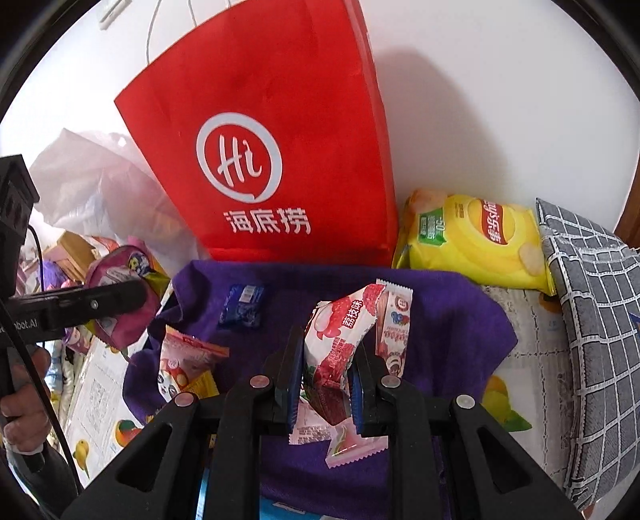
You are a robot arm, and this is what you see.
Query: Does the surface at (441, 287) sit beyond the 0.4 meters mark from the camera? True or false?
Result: false
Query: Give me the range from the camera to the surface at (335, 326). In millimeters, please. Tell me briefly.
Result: Seen from the camera, the surface at (335, 326) lies at a depth of 99 millimeters.
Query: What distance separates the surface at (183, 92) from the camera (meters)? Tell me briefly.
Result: The surface at (183, 92) has a depth from the camera of 0.126 meters.
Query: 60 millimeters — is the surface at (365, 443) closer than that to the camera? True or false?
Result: false
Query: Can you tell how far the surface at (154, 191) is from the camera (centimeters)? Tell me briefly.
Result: The depth of the surface at (154, 191) is 26.2 centimeters.
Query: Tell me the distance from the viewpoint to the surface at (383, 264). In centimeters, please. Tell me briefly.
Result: Along the camera's viewing axis, the surface at (383, 264) is 22.6 centimeters out.
